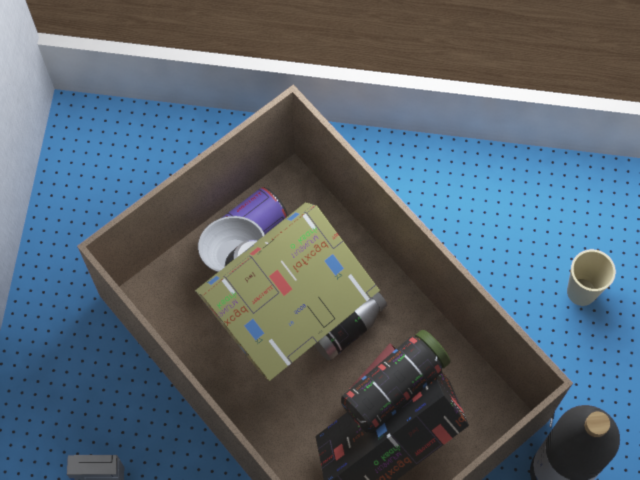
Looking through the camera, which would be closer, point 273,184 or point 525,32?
point 273,184

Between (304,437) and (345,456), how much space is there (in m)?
0.173

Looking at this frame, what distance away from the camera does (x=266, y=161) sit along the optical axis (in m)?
2.201

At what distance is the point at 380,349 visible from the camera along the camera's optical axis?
2.139 m

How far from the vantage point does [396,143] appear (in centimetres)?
227.0

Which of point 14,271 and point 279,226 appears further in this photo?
point 14,271

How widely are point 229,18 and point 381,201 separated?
4.919ft

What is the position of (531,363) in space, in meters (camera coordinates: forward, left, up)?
(1.960, -0.300, -0.175)

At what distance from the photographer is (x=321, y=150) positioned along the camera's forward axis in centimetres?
212.9

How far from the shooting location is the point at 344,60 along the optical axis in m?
3.386

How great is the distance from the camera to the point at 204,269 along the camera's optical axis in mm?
2186

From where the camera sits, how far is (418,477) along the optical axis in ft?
6.782

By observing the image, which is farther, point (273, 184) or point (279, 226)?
point (273, 184)

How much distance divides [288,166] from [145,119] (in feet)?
0.827

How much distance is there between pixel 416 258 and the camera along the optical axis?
208.6 cm

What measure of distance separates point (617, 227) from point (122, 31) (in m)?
1.615

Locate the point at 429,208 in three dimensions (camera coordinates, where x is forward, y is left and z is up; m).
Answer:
(2.228, -0.176, 0.051)

